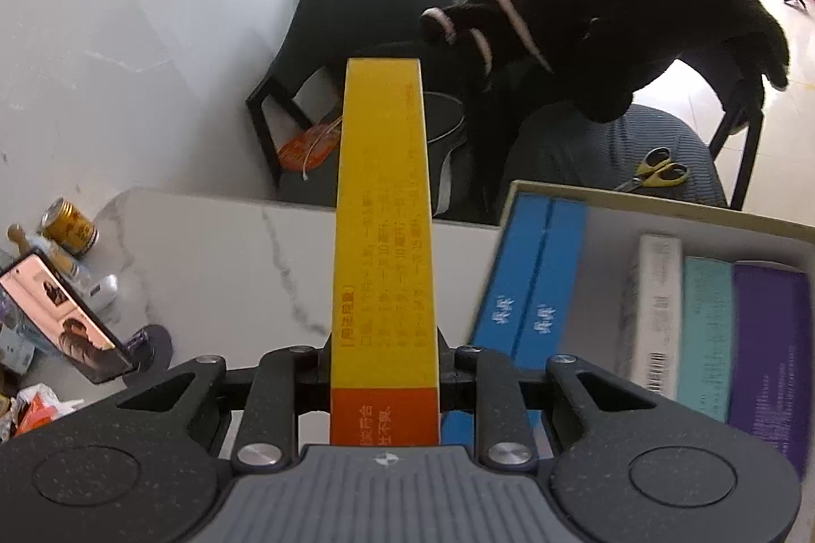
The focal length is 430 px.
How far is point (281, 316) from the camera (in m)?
0.408
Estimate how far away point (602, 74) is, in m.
0.673
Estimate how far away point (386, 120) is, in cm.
11.2
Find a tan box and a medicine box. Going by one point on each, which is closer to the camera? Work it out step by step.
Tan box: pixel (676, 205), depth ≈ 22.9 cm
Medicine box: pixel (382, 246), depth ≈ 9.8 cm
Comparison: 9.8 < 22.9
Answer: medicine box
